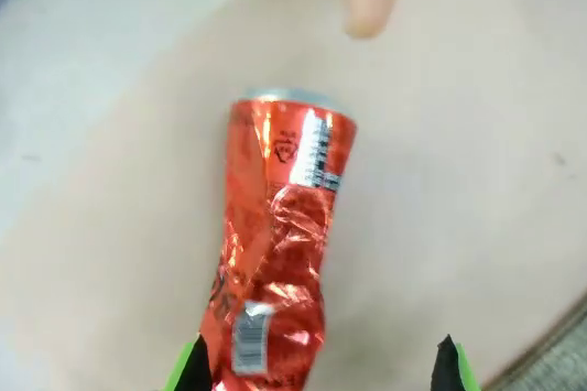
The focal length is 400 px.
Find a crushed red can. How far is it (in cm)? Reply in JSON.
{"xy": [289, 141], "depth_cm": 12.9}
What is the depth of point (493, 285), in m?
0.194
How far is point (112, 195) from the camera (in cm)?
18.6
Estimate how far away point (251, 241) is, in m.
0.139
